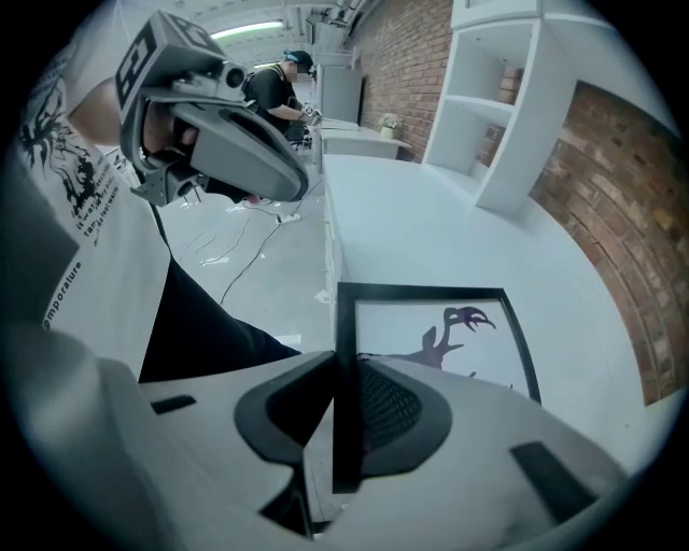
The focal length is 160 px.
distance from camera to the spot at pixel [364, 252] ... 19 cm
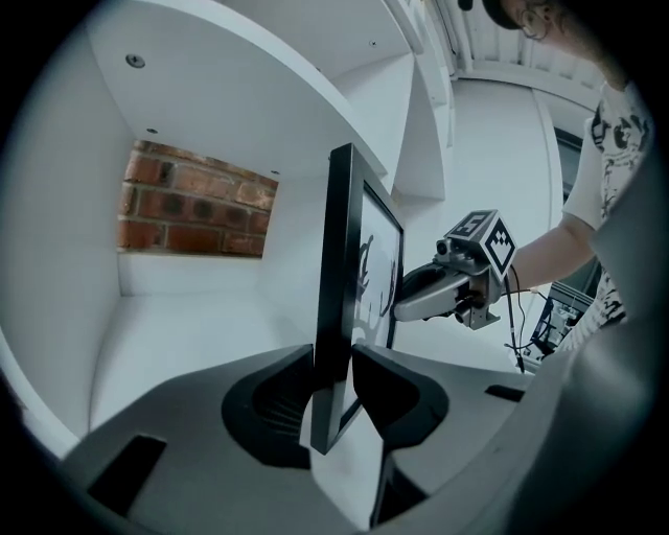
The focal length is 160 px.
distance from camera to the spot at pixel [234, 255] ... 34 cm
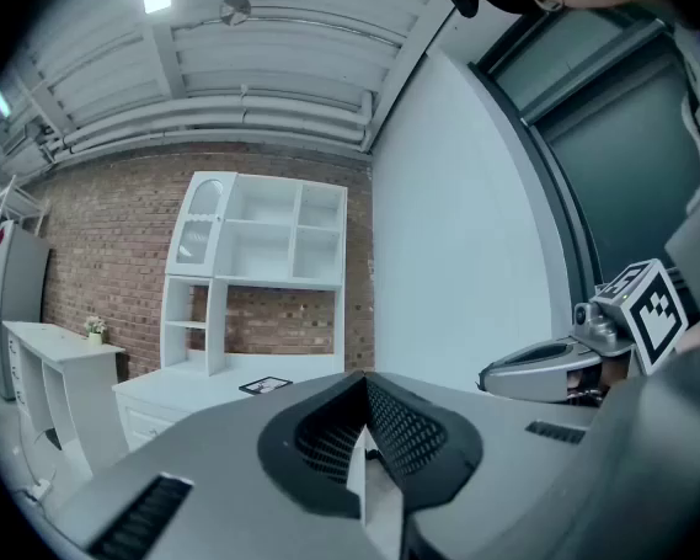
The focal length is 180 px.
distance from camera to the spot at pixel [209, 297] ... 84 cm
